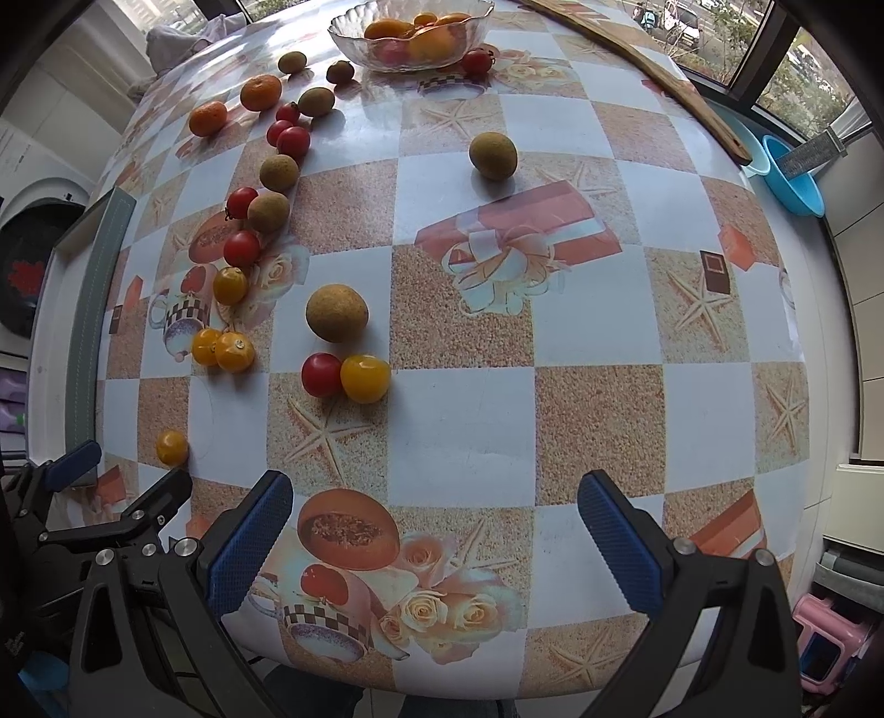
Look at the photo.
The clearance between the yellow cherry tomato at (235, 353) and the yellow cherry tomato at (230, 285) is 2 cm.
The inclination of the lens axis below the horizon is 78 deg.
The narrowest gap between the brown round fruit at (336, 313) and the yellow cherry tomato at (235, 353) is 4 cm.
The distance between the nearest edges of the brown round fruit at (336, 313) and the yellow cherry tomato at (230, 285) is 5 cm.
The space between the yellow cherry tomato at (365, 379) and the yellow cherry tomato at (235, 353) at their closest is 6 cm.
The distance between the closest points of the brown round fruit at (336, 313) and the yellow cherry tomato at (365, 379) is 1 cm.
